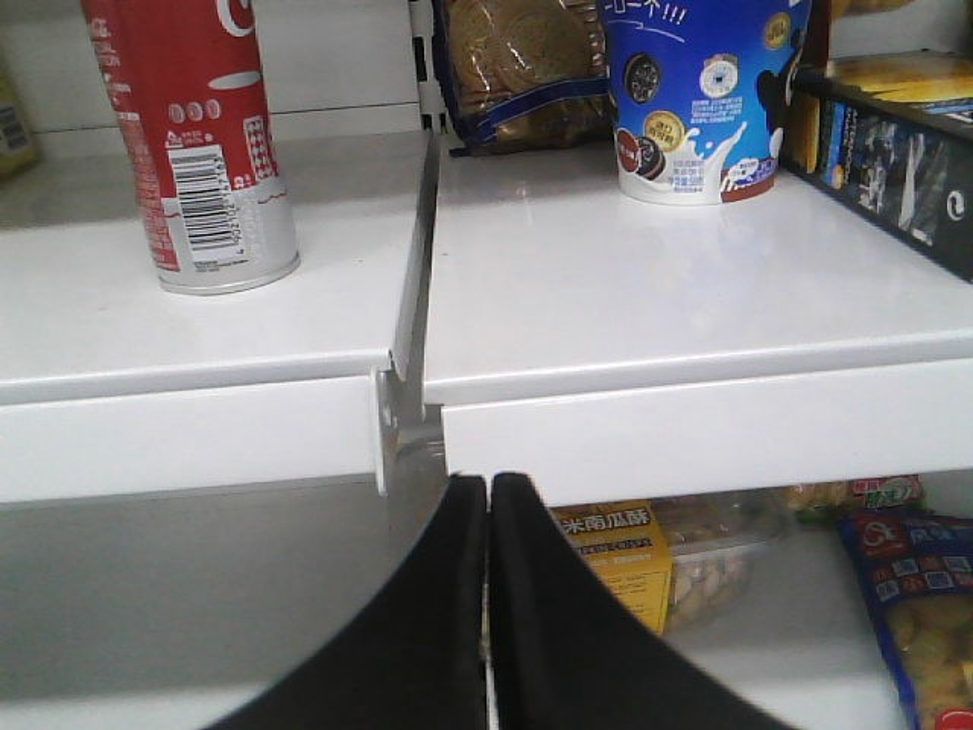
Operator: Using the camera on my hand, how far up or down is the blue snack cup from where I point?
Options: up by 5.3 cm | down by 5.3 cm
Robot: up by 5.3 cm
Operator: How far ahead of the fingertips, along the gripper's axis, is the blue snack cup?
Options: 20.5 cm | 3.0 cm | 5.7 cm | 10.8 cm
Robot: 20.5 cm
Operator: Quick one: in the hand's frame, is the biscuit bag up or down from the tool line, and how far?
Options: down by 6.4 cm | up by 6.4 cm
Robot: up by 6.4 cm
Operator: Left or right of the claw is the blue snack cup?
Options: right | left
Robot: right
Operator: What's the depth to the biscuit bag?
Options: 65.6 cm | 41.1 cm
Robot: 41.1 cm
